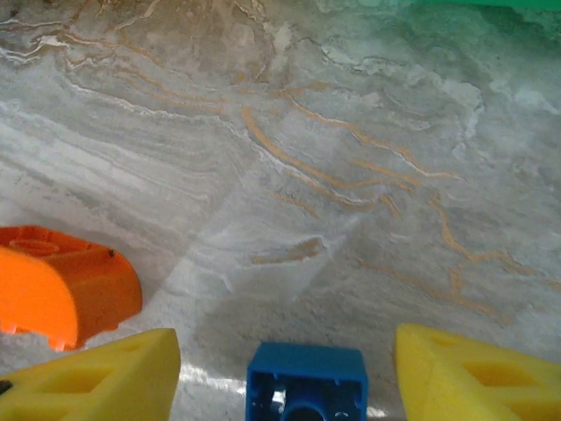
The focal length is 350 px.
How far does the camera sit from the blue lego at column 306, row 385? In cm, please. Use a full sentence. The blue lego at column 306, row 385 has a depth from the camera of 9.4 centimeters.
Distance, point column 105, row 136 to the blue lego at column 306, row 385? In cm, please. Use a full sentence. The vector from point column 105, row 136 to the blue lego at column 306, row 385 has a length of 10.6 centimeters.
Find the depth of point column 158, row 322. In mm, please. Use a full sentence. Looking through the camera, point column 158, row 322 is about 120 millimeters away.
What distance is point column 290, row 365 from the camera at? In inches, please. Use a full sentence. From where the picture was taken, point column 290, row 365 is about 3.7 inches away.
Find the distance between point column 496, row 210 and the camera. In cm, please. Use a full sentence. The camera is separated from point column 496, row 210 by 10.6 centimeters.
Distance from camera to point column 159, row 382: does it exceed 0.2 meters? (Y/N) N
